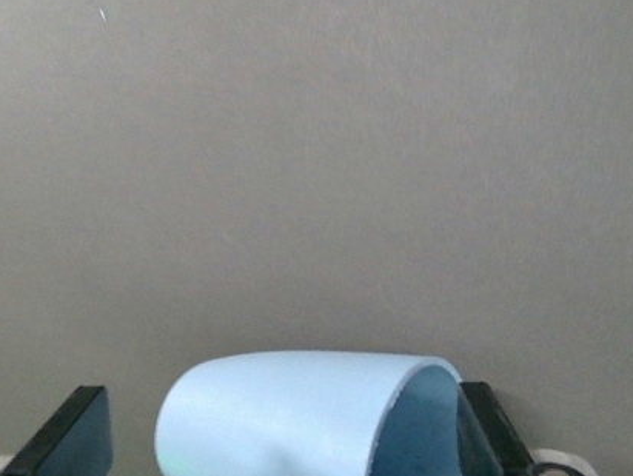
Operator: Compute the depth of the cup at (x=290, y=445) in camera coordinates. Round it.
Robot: About 18 cm.
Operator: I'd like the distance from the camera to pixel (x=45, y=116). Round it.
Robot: Approximately 39 cm.
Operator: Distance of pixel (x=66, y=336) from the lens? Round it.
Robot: Depth: 36 cm.
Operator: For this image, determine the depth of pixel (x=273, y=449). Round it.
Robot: I'd estimate 19 cm.
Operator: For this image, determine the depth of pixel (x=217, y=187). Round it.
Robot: Depth: 30 cm.
